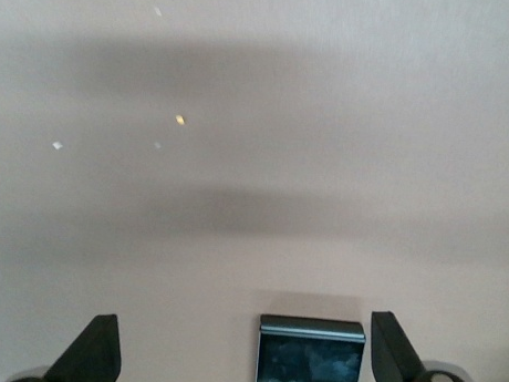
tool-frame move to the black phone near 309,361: 3.6 cm right; 8.8 cm down; 11.6 cm forward
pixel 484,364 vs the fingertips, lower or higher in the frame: lower
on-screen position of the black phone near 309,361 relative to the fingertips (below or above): below
